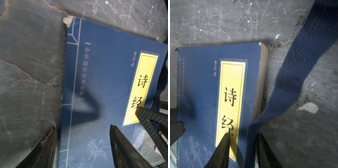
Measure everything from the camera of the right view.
From this vantage point, how far off is the blue webbing strap at pixel x=297, y=65?
Answer:
7.9 cm
Tell me how far into the scene the point at x=296, y=111 sits, measured from the camera.
Answer:
8.4 cm
Tell me the distance from the viewpoint to the point at x=297, y=50.
Answer:
7.8 cm
Which is farther out, the point at x=217, y=101 or the point at x=210, y=159?
Answer:
The point at x=217, y=101
What's the distance between the point at x=297, y=50 and the blue webbing strap at pixel x=297, y=65?
Answer:
1.1 cm
